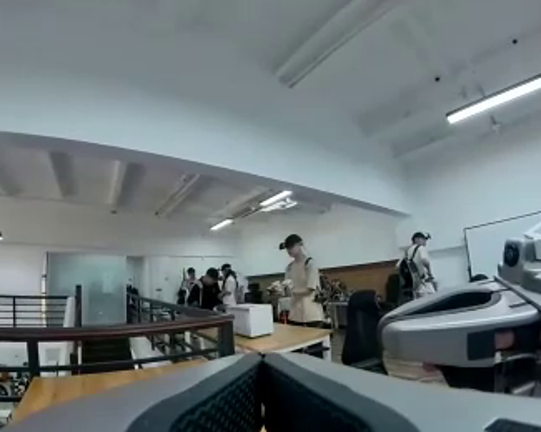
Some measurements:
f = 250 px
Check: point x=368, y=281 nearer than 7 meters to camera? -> Yep.
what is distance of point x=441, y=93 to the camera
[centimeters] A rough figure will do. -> 284 centimeters from the camera.
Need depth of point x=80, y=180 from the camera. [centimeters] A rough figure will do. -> About 460 centimeters.
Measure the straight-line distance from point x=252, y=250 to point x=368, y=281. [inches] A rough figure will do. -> The distance is about 125 inches.
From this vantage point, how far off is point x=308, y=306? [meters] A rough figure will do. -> 2.50 meters.
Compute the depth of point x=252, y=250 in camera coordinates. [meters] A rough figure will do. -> It's roughly 6.68 meters from the lens.
